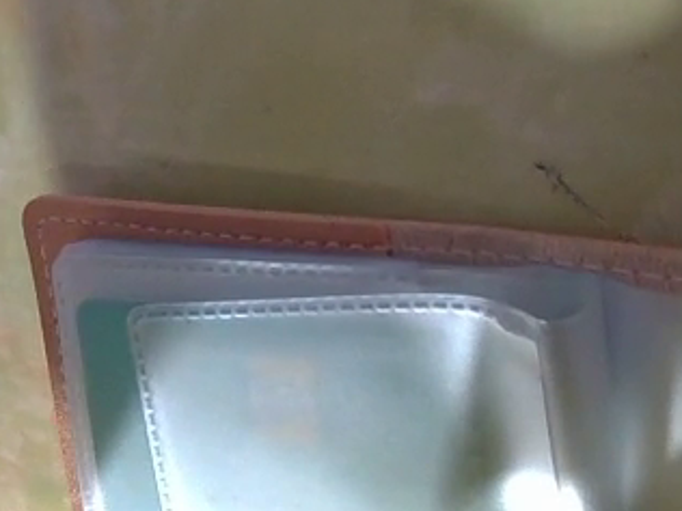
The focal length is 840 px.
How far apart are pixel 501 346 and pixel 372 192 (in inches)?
0.98

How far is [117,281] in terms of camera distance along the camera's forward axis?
112 mm

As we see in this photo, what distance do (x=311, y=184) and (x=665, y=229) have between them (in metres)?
0.04

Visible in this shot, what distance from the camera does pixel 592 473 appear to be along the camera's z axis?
82 millimetres

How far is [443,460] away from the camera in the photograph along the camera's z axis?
0.296ft

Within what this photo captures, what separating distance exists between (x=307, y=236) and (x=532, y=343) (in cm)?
3.3

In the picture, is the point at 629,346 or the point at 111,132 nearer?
the point at 629,346

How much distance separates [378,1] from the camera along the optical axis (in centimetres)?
9.2

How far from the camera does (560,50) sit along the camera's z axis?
0.270 feet

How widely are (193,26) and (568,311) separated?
5.9 centimetres

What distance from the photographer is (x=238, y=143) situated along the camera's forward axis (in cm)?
10.7

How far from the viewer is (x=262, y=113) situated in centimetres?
10.4

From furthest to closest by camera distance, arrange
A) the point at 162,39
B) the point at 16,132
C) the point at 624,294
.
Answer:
1. the point at 16,132
2. the point at 162,39
3. the point at 624,294

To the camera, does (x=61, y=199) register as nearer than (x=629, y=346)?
No

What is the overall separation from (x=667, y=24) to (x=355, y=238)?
0.134ft

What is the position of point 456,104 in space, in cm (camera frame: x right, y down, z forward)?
(1.2, -1.6, 9.0)

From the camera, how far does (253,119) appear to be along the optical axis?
105 millimetres

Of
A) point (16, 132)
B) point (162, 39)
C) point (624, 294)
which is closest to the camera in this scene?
point (624, 294)

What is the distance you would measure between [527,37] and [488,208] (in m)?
0.02

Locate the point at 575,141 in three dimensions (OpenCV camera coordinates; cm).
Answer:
(2.3, -1.1, 8.3)

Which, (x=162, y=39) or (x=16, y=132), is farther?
(x=16, y=132)

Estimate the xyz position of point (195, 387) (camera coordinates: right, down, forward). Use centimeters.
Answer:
(-1.8, 1.7, 10.8)

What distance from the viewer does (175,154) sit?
4.47 inches
